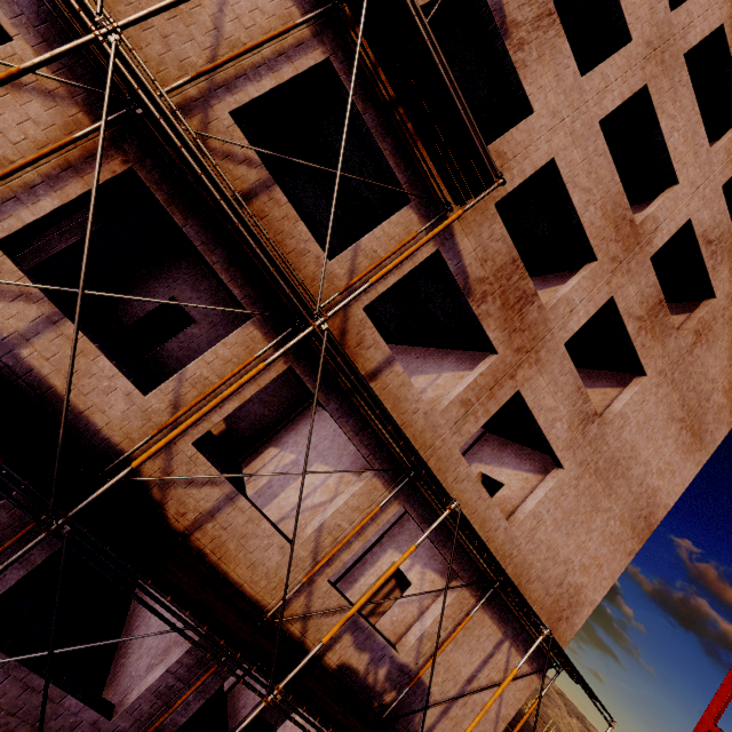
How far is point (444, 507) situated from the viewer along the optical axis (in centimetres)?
771

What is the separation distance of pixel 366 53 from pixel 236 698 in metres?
16.3

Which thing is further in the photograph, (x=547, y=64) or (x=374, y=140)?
(x=547, y=64)

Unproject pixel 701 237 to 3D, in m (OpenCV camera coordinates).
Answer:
(10.33, -3.96, 11.26)

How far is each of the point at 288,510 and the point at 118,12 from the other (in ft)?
32.7

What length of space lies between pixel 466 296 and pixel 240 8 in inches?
257

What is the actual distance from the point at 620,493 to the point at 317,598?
928 cm

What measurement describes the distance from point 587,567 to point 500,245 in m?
9.54

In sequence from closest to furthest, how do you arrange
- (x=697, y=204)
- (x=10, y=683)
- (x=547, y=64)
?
(x=10, y=683)
(x=547, y=64)
(x=697, y=204)

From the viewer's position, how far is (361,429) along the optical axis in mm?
7582

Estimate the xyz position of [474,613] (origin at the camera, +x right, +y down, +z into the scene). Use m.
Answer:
(2.61, 5.98, 8.84)

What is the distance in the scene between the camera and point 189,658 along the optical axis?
22.0ft

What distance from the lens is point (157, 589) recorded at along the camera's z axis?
4.78 meters

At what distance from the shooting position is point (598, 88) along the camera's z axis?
30.0 ft

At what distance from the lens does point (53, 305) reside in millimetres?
5504

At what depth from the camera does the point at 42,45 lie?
17.0ft

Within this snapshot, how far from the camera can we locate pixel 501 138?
822 centimetres

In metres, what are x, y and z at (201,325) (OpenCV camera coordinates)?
(-6.08, -1.50, 13.55)

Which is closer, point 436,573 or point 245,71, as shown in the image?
point 245,71

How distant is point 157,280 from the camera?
12891 mm

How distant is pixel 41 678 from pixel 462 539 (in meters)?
7.97

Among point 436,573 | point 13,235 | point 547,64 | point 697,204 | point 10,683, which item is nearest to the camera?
point 13,235

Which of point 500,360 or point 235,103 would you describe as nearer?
point 235,103
